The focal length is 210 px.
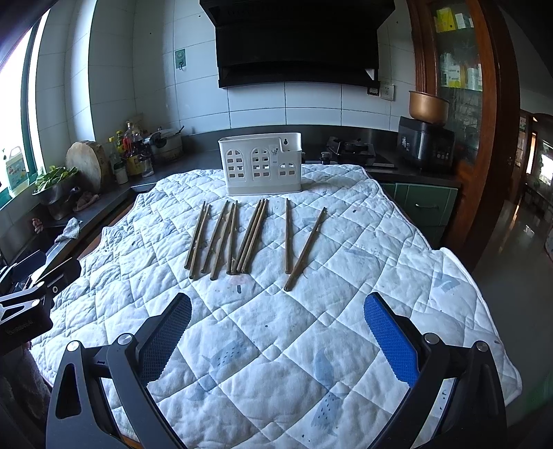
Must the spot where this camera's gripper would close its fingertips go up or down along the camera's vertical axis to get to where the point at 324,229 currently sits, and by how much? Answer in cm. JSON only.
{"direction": "up", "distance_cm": 4.7}

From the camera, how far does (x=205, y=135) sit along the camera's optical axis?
113.2cm

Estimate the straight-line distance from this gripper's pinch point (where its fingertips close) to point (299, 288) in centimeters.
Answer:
14.9

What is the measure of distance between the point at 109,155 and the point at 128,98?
1.514 ft

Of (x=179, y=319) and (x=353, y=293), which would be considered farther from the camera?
(x=353, y=293)

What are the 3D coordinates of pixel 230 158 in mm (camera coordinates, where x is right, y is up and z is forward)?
(-106, 181, 472)

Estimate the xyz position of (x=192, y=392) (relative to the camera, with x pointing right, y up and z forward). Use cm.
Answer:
(-8.1, -15.4, 15.5)

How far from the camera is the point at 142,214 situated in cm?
48.3

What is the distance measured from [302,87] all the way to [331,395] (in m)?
1.294

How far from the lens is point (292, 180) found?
0.504m

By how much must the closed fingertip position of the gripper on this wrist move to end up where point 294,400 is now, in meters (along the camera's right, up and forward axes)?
(0.017, -0.114, 0.022)

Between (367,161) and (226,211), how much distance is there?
695 millimetres

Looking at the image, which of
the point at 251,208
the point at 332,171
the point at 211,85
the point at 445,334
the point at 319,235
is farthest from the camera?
the point at 211,85

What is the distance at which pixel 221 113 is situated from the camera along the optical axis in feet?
3.551

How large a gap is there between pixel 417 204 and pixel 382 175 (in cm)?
24.0

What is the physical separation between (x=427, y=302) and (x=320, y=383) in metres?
0.174

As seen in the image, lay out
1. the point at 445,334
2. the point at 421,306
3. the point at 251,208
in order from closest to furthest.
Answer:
the point at 445,334 → the point at 421,306 → the point at 251,208

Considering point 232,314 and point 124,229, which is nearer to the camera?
point 232,314

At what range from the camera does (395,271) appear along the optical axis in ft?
0.911

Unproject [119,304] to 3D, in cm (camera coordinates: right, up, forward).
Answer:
(-23.4, -10.3, 24.3)

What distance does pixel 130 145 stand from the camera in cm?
81.2

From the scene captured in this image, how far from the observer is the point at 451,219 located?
820mm

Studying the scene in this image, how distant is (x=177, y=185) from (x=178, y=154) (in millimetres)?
584

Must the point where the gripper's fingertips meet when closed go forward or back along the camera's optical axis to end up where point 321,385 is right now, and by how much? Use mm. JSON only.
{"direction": "forward", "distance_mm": 32}

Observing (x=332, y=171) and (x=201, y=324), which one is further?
(x=332, y=171)

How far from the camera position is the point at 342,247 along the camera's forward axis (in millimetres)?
337

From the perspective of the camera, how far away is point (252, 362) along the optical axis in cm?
18.7
